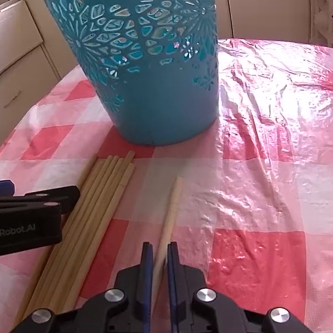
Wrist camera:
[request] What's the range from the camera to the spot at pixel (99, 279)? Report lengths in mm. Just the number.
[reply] 122
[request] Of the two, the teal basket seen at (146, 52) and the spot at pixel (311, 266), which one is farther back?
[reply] teal basket seen at (146, 52)
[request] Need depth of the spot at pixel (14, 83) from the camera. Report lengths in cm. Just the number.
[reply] 105.8
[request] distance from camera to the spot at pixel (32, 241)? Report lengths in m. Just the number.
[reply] 0.087
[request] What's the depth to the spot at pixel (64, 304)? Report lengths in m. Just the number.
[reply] 0.112
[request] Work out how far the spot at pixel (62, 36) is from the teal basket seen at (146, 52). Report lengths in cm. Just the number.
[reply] 137.2
